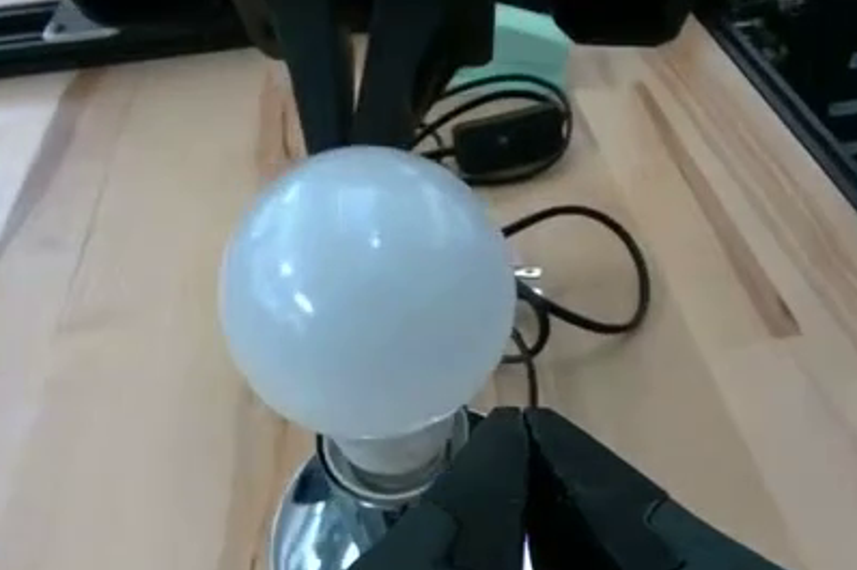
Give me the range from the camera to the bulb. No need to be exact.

11 cm.

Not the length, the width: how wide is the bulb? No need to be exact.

5 cm.

